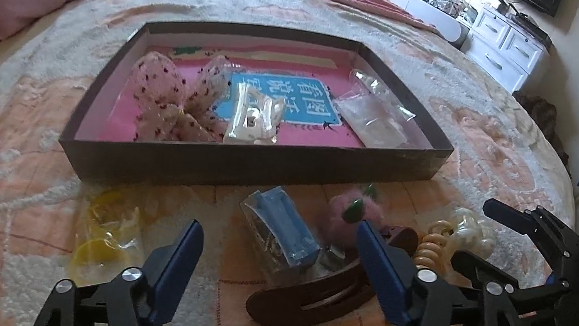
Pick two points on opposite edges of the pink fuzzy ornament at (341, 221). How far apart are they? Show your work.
Real size ≈ 3.9 cm
Opposite edges: (319, 230), (381, 208)
Size in pixels = √((381 - 319)² + (230 - 208)²) = 66 px
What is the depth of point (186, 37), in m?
0.288
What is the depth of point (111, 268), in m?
0.100
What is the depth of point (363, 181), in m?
0.190
